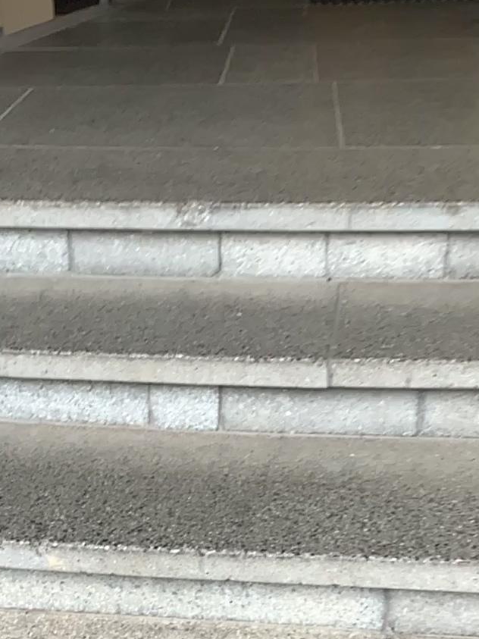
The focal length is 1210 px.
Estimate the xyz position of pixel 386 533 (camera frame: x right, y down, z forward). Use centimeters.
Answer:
(20, 28, 160)

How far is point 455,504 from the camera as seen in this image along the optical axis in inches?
65.7

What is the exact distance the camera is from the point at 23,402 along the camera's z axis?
192 centimetres

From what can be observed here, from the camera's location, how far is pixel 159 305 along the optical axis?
1948 millimetres

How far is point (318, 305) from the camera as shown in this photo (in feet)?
6.25

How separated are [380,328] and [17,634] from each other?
702 mm

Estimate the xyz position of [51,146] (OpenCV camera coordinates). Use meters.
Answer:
(-0.38, -0.35, 2.47)

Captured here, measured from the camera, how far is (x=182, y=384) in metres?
1.87

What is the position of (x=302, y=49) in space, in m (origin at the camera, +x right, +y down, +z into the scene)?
(0.18, -0.80, 3.72)

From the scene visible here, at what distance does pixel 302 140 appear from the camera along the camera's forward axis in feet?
8.01

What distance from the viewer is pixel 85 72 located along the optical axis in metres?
3.45

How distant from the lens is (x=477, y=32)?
4.01 meters

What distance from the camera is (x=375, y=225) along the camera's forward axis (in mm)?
2048
